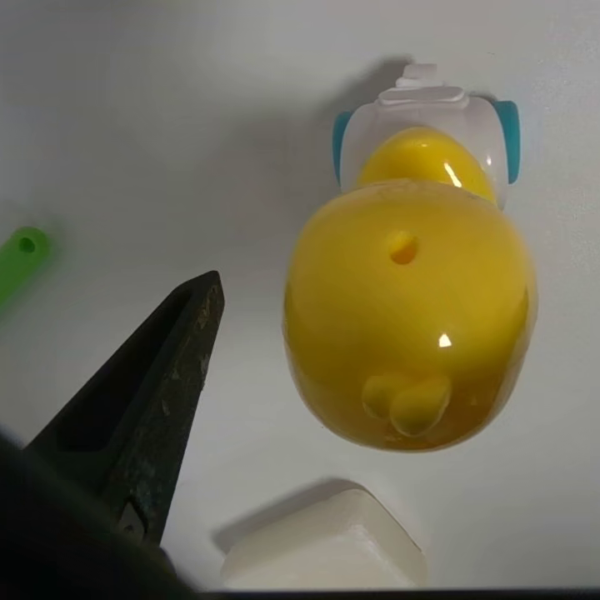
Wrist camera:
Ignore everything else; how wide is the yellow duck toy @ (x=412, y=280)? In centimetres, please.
The true width of the yellow duck toy @ (x=412, y=280) is 4.2 cm.

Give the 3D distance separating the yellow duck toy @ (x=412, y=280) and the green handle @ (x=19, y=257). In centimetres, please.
The yellow duck toy @ (x=412, y=280) and the green handle @ (x=19, y=257) sit about 19.7 cm from each other.

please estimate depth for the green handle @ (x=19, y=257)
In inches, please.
Looking through the camera, the green handle @ (x=19, y=257) is about 8.3 in away.

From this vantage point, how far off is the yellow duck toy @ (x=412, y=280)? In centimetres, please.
The camera sees the yellow duck toy @ (x=412, y=280) at a depth of 8.0 cm.

